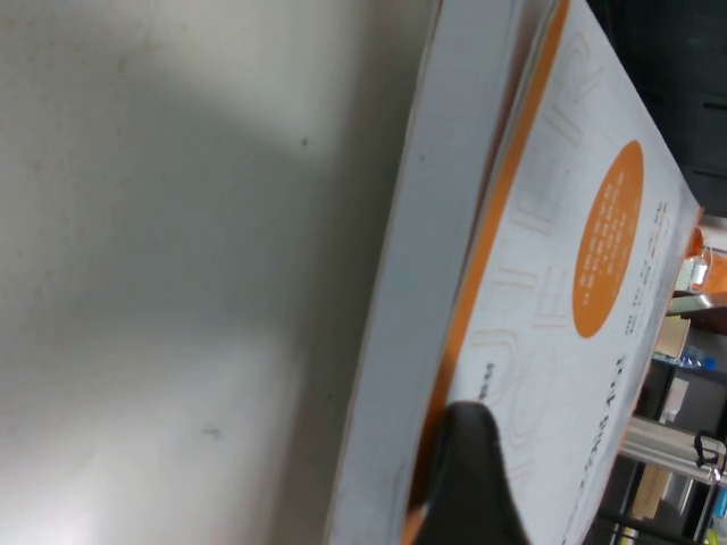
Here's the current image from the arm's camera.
### Estimate depth: pixel <125, 438>. (Unit: cm) No need to be exact.
11

### Is pixel <148, 74> less than 20 centimetres away from where the picture was taken? Reply YES or NO.
YES

### How far back from the lens is pixel <33, 302>, in cm? No need to be exact.
9

### From the camera, how far is pixel <687, 56>, in cm? No need to be exact.
20

### Which is closer to the camera if you compare pixel <668, 53> and pixel <232, 78>?
pixel <232, 78>

### What distance separates pixel <668, 53> from pixel <125, 438>, in cm? No need to be exact.
18

### Length of the straight line joining pixel <232, 78> and pixel <95, 229>, in cm? No need to be exact.
3

### What's the depth of pixel <95, 229> in this frame, in cm? No need to be exact.
9

